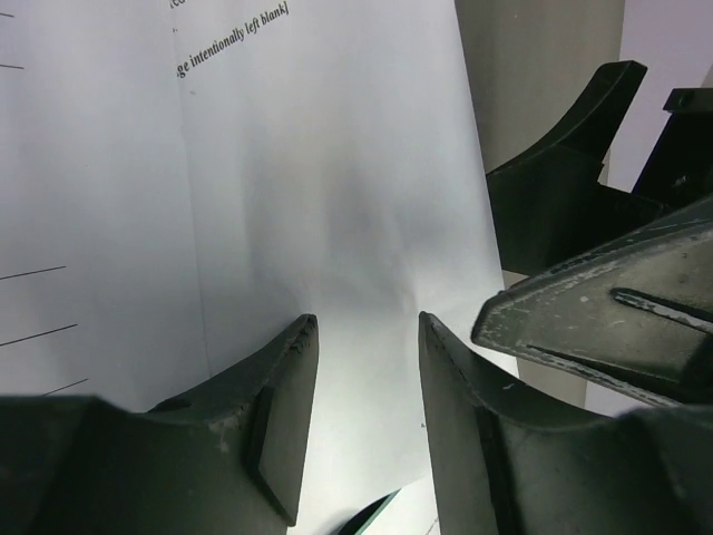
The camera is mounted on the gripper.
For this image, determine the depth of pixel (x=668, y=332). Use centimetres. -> 10.9 centimetres.
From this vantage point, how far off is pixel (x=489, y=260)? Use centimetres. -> 19.1 centimetres.
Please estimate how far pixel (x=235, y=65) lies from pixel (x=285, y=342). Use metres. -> 0.074 metres.
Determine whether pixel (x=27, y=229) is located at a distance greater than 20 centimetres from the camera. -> No.
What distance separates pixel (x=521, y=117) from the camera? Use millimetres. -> 269 millimetres.
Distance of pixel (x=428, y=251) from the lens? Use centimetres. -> 17.9 centimetres.
